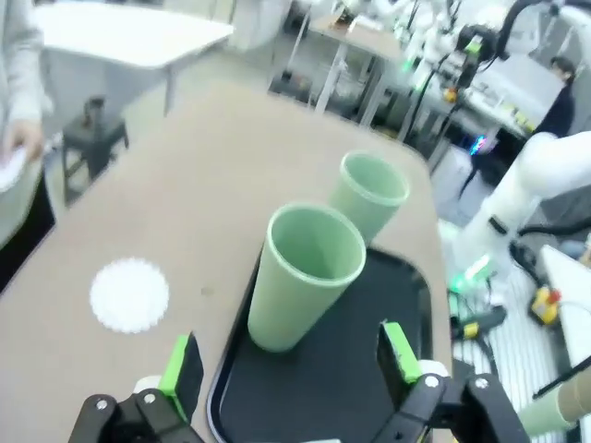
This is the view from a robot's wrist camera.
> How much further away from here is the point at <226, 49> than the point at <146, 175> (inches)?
approx. 113.2 inches
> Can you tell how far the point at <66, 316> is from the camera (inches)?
approx. 12.3 inches
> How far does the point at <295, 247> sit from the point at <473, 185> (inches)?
approx. 80.9 inches
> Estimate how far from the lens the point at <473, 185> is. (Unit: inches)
approx. 78.3 inches
